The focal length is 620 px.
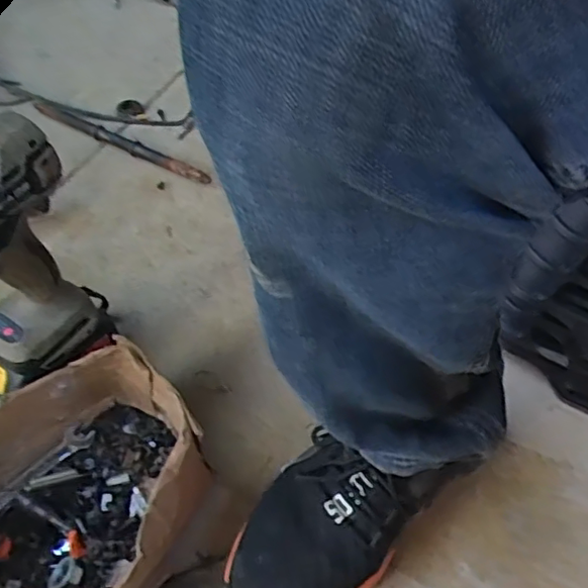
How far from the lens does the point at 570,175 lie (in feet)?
0.584

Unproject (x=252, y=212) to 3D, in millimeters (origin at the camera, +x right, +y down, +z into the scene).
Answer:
(-13, -26, 195)

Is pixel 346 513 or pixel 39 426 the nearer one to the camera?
pixel 346 513

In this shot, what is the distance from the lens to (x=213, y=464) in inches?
21.55

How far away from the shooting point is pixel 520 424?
0.552m

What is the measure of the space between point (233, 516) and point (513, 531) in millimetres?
229

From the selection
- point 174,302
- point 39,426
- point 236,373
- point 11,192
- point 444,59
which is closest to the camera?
point 444,59

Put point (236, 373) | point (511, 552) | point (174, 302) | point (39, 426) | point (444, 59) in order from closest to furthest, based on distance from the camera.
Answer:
1. point (444, 59)
2. point (511, 552)
3. point (39, 426)
4. point (236, 373)
5. point (174, 302)

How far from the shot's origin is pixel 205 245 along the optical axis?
707 millimetres

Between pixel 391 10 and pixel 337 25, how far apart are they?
12 mm

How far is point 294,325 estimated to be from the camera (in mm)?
259

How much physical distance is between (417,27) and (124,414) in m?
0.497

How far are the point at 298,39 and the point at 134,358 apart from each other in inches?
15.72

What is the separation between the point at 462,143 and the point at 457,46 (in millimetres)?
33

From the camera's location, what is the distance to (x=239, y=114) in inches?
6.32

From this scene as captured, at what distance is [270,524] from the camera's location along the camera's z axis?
1.495 feet

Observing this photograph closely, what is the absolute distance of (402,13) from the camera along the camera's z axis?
0.126 meters

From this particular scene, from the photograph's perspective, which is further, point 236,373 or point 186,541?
point 236,373

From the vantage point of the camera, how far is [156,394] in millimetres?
515

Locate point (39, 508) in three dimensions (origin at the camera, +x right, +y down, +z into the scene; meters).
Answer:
(-0.203, 0.171, 0.492)

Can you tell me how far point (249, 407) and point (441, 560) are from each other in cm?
21.2

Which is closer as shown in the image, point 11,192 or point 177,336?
point 11,192

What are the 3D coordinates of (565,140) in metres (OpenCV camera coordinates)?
(0.073, -0.041, 0.167)
